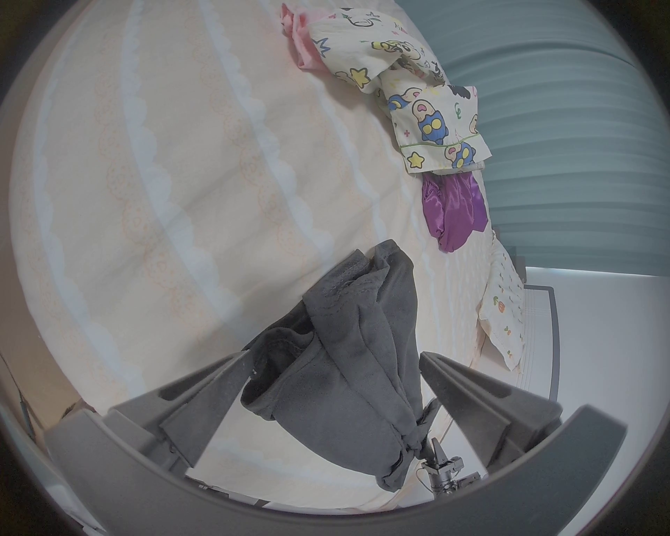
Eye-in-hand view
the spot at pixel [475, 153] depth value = 0.182 m
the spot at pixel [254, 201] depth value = 0.108 m
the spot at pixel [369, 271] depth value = 0.156 m
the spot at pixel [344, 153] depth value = 0.152 m
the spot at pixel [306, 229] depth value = 0.133 m
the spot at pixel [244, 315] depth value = 0.106 m
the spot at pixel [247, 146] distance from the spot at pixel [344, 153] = 0.089 m
